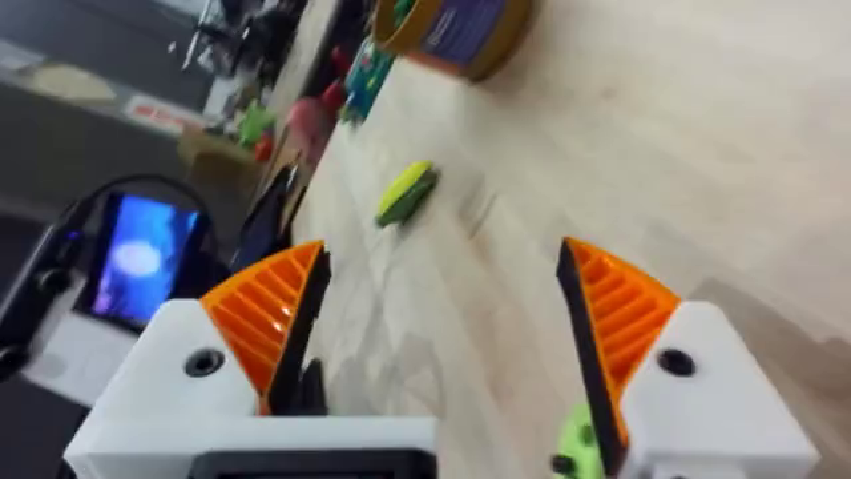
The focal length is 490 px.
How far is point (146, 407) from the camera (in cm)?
13.0
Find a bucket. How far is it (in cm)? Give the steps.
Position in the image: (452, 33)
Edge pixels: (372, 41), (521, 41)
Size in pixels = 521 − 372 = 149 px
Actual size ≈ 14.2 cm
Depth = focal length × actual size ÷ size in pixels = 490 × 14.2 ÷ 149 = 46.7 cm
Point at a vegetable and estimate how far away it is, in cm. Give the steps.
Position in the image: (406, 193)
Edge pixels: (376, 224), (433, 167)
Size in pixels = √((433 − 376)² + (224 − 167)²) = 81 px
Actual size ≈ 8.7 cm
Depth = focal length × actual size ÷ size in pixels = 490 × 8.7 ÷ 81 = 52.6 cm
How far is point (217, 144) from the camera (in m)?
2.421
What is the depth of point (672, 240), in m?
0.259
